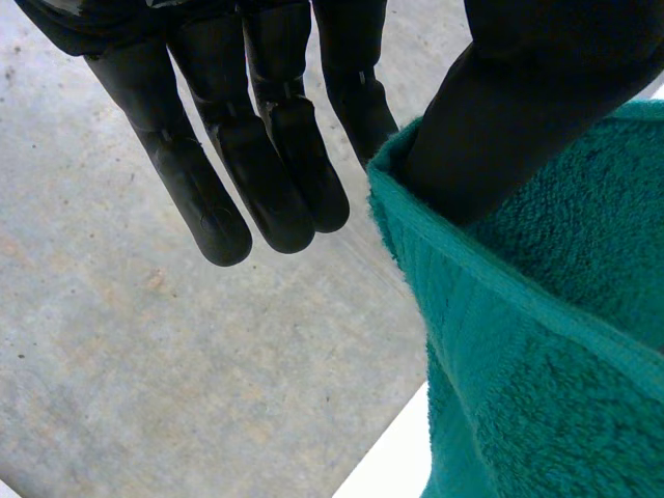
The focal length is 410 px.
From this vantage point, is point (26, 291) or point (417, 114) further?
point (417, 114)

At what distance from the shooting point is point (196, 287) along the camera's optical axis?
23.78 inches

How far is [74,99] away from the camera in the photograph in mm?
602

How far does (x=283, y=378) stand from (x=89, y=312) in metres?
0.29

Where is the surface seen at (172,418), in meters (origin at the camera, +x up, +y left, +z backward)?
(-0.240, 0.231, -0.583)

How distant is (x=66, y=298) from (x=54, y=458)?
0.22 metres

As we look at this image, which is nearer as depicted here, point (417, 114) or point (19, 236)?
point (19, 236)

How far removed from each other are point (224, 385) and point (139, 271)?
8.23 inches

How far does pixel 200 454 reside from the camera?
0.58m

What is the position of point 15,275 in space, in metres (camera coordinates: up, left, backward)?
(-0.032, 0.449, -0.570)

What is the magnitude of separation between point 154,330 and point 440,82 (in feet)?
2.00

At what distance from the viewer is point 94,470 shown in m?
0.56

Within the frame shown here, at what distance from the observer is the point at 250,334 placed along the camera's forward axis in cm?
60.9

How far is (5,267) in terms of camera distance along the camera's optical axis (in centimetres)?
56.9

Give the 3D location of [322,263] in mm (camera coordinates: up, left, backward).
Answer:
(-16, 17, -635)

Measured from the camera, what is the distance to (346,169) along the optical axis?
65.4 centimetres

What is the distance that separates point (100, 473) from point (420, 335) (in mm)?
504

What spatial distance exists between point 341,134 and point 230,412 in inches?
18.14

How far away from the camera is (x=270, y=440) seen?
0.60m

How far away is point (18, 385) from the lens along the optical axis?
55.8 centimetres
